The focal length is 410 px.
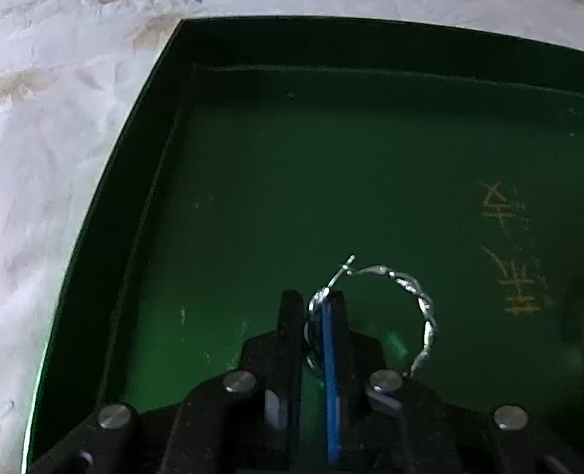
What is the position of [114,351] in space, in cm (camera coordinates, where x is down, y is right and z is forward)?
(4.0, -6.0, 12.5)

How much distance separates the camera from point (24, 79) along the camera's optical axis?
0.220 meters

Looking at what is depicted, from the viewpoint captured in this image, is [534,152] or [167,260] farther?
[534,152]

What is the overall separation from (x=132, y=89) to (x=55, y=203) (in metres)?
0.082

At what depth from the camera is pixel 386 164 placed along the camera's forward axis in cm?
16.9

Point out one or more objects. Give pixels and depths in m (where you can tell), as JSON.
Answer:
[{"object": "shallow green tray", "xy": [450, 41], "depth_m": 0.183}, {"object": "thin twisted silver bracelet", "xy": [420, 298]}]

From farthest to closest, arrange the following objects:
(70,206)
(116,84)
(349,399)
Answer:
(116,84) → (70,206) → (349,399)

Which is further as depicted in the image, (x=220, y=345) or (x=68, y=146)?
(x=68, y=146)

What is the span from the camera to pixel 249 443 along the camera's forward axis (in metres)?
0.070

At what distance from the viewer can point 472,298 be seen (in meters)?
0.134

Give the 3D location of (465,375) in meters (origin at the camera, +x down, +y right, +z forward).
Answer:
(0.047, 0.056, 0.119)

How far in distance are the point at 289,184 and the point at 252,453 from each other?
11.4 centimetres

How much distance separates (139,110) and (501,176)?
0.517 feet

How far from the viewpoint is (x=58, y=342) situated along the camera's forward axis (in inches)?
3.90

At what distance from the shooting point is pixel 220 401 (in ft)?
0.245

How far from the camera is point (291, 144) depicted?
176 millimetres

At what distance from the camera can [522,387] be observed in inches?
4.52

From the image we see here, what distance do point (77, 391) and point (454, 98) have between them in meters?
0.211
